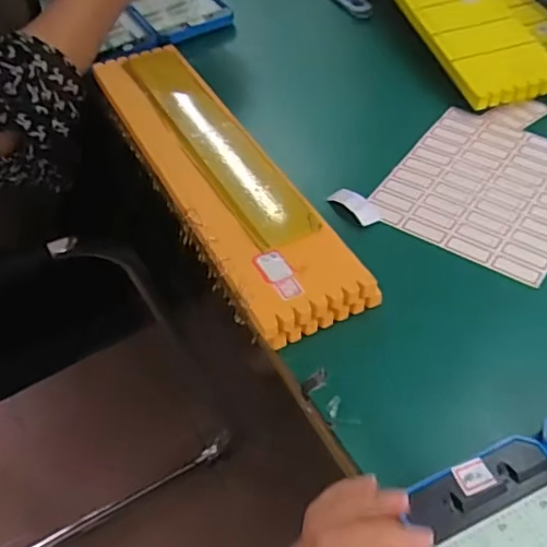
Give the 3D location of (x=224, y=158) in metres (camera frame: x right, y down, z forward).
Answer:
(-0.037, -0.086, 0.465)

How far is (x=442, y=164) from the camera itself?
1.594 ft

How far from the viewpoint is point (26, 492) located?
1162 mm

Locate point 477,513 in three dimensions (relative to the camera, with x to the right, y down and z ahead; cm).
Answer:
(10.2, 12.0, 30.0)

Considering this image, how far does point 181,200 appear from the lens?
1.429ft

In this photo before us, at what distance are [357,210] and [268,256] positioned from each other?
0.09 m

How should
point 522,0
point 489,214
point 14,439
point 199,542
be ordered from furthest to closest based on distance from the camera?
point 14,439
point 199,542
point 522,0
point 489,214

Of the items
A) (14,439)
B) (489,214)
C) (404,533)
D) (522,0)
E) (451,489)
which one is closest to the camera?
(404,533)

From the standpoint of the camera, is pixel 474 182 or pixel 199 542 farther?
pixel 199 542

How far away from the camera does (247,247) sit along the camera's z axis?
403 mm

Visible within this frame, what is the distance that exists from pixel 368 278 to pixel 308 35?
0.40m

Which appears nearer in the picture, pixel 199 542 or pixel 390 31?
pixel 390 31

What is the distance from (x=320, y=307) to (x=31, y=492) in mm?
1029

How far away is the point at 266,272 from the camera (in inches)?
15.29

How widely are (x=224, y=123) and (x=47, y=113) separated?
16.1 cm

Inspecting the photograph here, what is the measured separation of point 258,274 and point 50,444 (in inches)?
39.23

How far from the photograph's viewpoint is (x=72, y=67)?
567 millimetres

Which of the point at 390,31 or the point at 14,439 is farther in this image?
the point at 14,439

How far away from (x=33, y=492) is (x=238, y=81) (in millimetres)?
925

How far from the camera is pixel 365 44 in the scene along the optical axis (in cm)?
67.2

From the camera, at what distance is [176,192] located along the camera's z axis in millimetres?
443

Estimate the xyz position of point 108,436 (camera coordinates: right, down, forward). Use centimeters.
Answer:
(-35.4, 35.0, 128.3)

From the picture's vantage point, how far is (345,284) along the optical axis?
37.8cm
